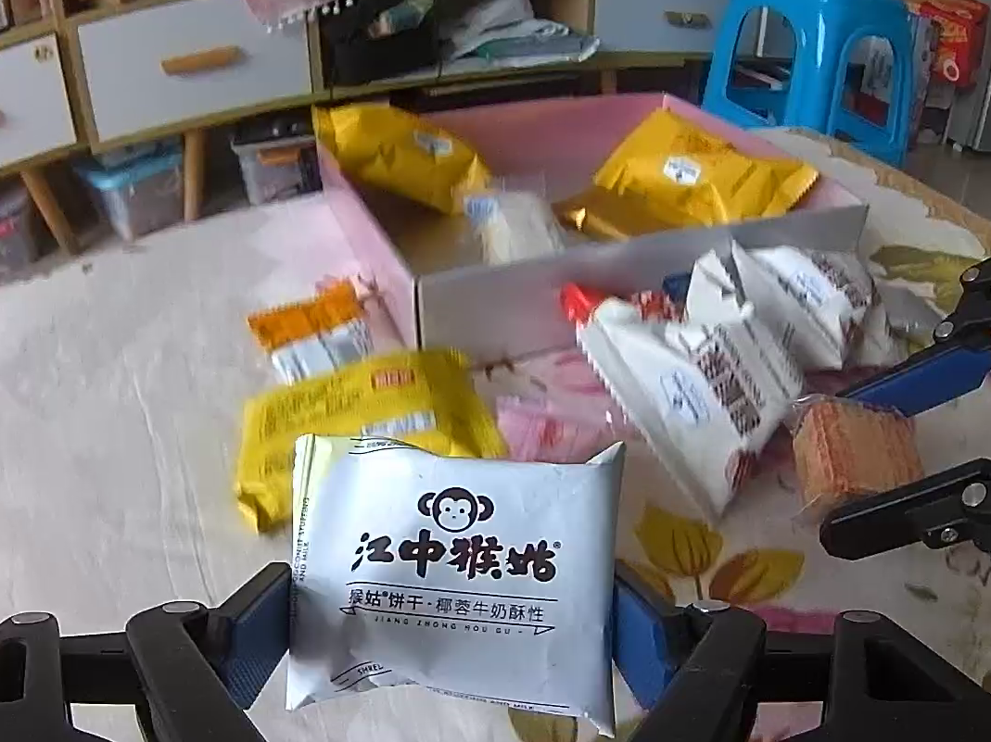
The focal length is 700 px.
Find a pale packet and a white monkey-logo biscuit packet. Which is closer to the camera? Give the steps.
Pale packet: pixel (514, 225), depth ≈ 33.4 cm
White monkey-logo biscuit packet: pixel (454, 572), depth ≈ 13.0 cm
Depths: 13.0 < 33.4
Closer: white monkey-logo biscuit packet
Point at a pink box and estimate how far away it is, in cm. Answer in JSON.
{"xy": [375, 230], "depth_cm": 28.8}
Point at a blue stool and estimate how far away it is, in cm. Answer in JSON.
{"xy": [820, 44], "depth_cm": 97.0}
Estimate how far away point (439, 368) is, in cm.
24.7
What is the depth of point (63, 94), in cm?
86.9
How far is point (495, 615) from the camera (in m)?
0.127
